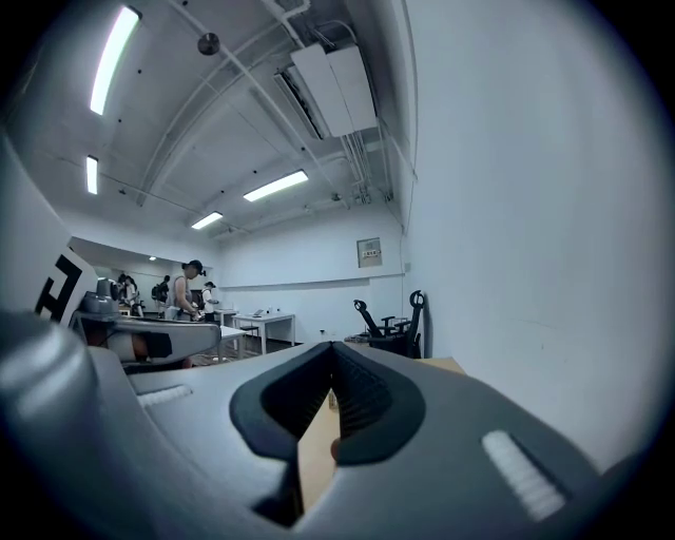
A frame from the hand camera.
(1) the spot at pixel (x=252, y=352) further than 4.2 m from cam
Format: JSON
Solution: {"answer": false}
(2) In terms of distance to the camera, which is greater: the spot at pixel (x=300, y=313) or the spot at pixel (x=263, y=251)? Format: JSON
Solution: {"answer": "spot at pixel (x=263, y=251)"}
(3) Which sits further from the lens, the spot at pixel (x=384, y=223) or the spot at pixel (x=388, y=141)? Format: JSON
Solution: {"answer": "spot at pixel (x=384, y=223)"}
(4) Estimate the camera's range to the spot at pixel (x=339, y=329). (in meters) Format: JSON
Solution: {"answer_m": 3.02}
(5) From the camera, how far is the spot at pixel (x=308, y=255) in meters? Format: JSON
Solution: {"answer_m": 3.40}
